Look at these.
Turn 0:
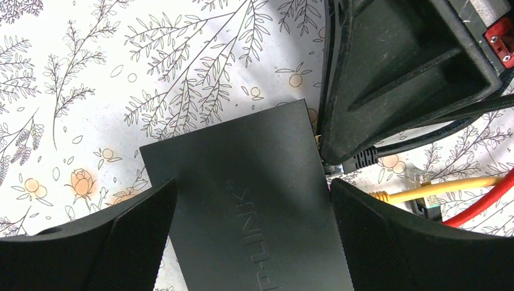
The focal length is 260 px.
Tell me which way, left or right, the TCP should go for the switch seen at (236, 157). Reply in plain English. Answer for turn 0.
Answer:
left
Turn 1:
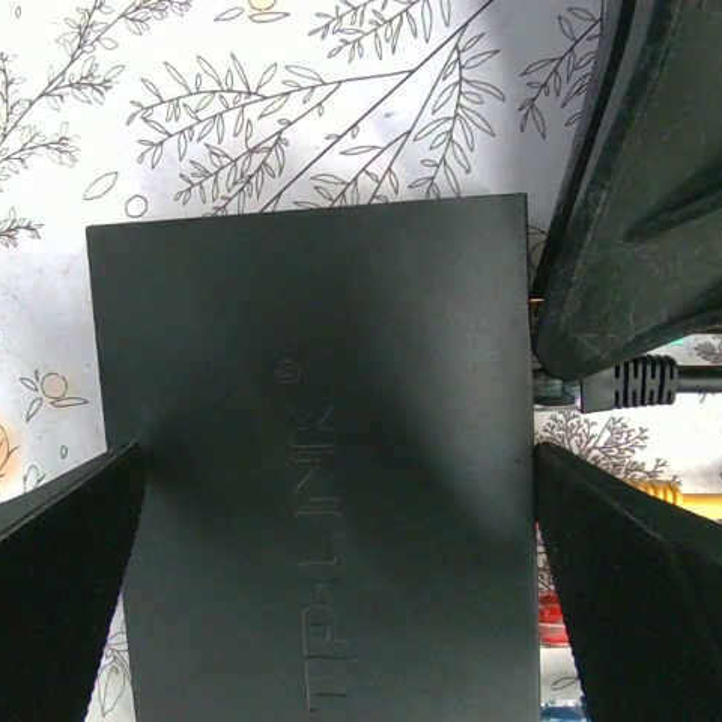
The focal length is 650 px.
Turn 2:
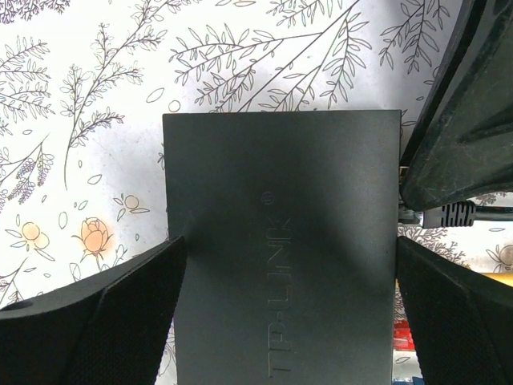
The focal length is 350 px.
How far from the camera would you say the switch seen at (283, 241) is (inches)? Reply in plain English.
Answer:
That's 5.6in.
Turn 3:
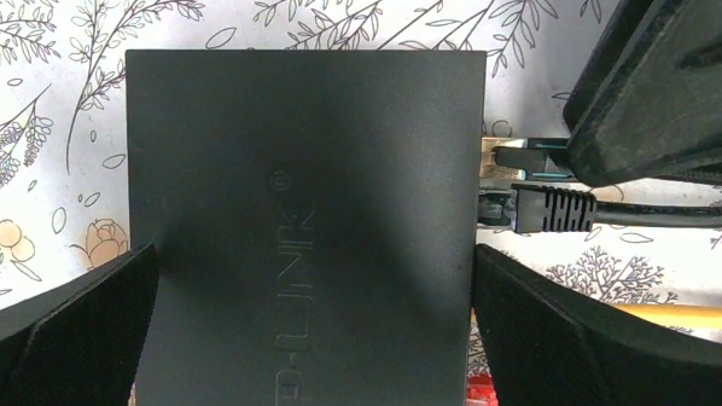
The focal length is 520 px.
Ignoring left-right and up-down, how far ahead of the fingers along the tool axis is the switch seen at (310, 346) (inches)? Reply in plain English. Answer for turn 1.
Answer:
The switch seen at (310, 346) is 0.5in ahead.
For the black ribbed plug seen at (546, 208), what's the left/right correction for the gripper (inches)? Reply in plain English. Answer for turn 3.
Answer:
My estimate is 2.5in right.
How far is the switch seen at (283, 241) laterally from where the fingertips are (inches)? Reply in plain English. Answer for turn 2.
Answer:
I'd say 0.1in left.
